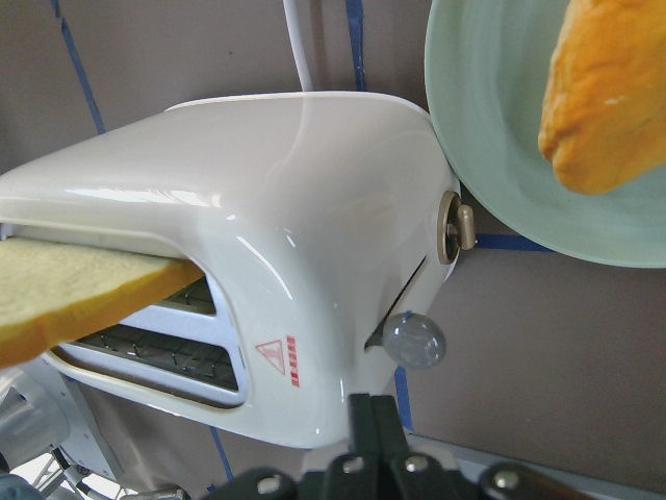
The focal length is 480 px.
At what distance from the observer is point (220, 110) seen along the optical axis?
0.941 feet

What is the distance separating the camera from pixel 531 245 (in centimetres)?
28.7

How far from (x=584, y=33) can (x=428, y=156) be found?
8.4cm

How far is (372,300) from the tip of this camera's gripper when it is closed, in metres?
0.045

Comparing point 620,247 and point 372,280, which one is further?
point 620,247

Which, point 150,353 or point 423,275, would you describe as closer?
point 423,275

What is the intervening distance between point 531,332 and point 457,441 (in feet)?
0.430

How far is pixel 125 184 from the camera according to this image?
0.629 feet

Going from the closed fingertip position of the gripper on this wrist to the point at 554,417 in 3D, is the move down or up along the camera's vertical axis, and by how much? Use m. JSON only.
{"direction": "down", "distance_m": 0.060}

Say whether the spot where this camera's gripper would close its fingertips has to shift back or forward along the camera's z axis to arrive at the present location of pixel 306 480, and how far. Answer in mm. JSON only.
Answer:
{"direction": "back", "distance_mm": 45}

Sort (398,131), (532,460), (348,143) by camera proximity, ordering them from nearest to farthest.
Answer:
(348,143) → (398,131) → (532,460)

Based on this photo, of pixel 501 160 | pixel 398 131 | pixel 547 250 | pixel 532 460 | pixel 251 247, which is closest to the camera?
pixel 251 247

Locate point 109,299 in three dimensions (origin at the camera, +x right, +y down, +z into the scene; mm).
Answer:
(-82, 19, 171)

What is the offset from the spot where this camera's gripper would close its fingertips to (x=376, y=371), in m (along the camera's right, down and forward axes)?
(0.004, -0.011, 0.029)

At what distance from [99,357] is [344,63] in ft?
0.711

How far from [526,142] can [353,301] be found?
150 millimetres

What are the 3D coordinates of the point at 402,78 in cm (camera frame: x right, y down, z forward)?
(3.6, -9.7, 27.6)

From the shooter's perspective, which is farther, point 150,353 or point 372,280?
point 150,353

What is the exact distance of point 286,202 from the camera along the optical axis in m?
0.166

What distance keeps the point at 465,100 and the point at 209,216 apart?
0.154 meters

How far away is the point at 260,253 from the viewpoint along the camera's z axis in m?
0.162

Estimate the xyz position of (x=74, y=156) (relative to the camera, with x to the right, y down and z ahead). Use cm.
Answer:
(-13.3, -4.5, 24.2)

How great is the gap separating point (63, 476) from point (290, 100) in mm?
795

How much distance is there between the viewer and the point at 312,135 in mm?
216

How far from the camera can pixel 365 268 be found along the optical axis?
0.178 metres

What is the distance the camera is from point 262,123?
24.5cm

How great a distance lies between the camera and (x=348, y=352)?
173 mm
